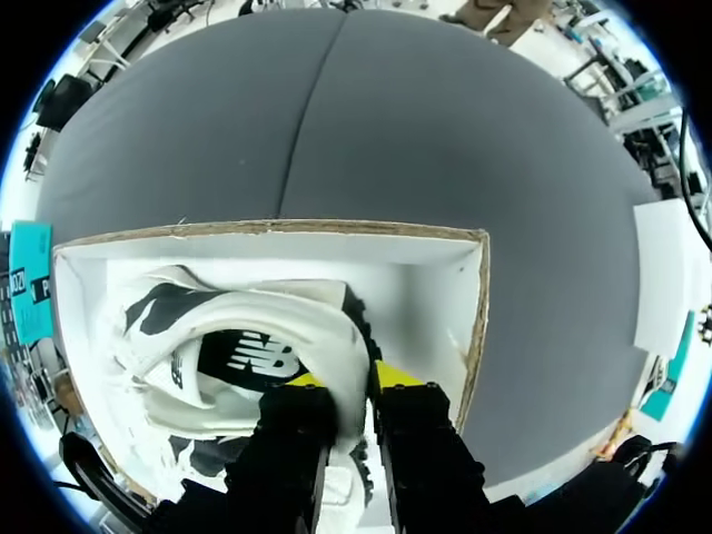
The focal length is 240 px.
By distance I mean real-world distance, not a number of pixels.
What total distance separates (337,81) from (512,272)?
252mm

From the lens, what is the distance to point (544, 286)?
191 millimetres

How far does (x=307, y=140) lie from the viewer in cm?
17.8

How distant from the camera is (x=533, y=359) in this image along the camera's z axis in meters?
0.195

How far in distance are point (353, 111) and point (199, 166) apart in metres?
0.157

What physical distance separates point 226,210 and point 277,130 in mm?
86

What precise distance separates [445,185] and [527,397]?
261 millimetres

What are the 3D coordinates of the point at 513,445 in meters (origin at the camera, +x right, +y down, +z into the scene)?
(0.215, 0.237, 0.201)

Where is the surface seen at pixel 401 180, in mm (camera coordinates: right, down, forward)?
(37, -77, 182)

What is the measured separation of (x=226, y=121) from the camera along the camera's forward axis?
17.4 centimetres

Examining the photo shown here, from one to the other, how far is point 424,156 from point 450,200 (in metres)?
0.045

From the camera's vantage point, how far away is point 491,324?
0.190m

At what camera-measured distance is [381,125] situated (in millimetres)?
179

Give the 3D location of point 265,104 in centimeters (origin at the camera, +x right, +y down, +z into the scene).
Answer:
(-9.0, -16.7, 17.4)

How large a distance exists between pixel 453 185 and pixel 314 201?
0.120 m

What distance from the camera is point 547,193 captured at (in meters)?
0.187

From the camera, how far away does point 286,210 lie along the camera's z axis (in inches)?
7.10

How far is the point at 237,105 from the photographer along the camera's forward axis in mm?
173
